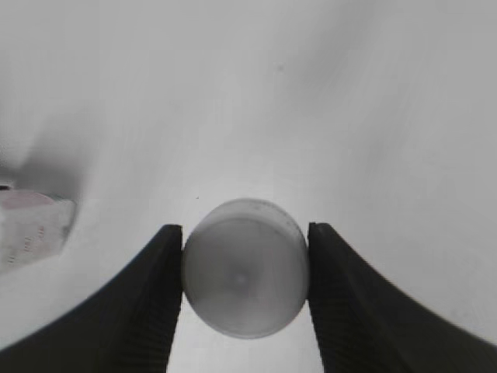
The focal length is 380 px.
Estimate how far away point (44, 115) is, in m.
0.334
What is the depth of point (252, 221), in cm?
10.3
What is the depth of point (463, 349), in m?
0.060
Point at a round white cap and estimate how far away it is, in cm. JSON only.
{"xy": [245, 266], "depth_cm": 10.4}
